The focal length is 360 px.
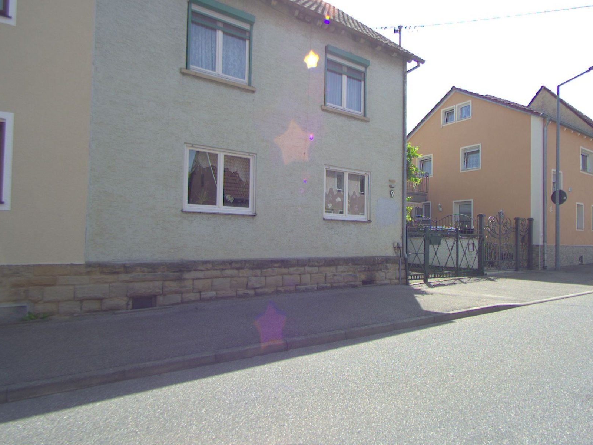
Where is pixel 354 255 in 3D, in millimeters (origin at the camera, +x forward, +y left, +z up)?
(9769, -1546, -845)

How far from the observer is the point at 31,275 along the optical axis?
18.9 ft

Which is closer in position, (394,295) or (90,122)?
(90,122)

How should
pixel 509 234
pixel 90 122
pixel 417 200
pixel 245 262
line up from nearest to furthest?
pixel 90 122
pixel 245 262
pixel 509 234
pixel 417 200

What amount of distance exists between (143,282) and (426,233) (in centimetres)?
837

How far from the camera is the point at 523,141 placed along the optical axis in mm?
15601

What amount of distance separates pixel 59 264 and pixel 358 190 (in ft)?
28.4

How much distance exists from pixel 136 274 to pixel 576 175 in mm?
19995

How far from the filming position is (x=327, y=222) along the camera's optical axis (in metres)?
9.26

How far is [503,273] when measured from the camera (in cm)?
1299

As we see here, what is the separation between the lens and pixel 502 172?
16318 mm

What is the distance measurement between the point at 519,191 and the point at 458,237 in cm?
450

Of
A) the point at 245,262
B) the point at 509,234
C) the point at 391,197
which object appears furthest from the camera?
the point at 509,234

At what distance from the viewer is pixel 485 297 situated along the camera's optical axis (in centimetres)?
820

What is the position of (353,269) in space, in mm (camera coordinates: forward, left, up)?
(9648, -1517, -1197)

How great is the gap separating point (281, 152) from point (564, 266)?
45.1 feet

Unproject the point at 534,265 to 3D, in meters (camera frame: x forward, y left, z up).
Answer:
(15.11, -9.87, -1.72)

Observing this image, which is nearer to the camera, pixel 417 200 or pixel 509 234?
pixel 509 234

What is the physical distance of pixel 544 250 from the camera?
15498 mm

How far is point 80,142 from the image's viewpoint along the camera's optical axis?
6280 mm

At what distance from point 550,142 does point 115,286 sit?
1779cm

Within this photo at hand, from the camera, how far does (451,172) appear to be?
18.5 m

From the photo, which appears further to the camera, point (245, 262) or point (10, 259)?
point (245, 262)
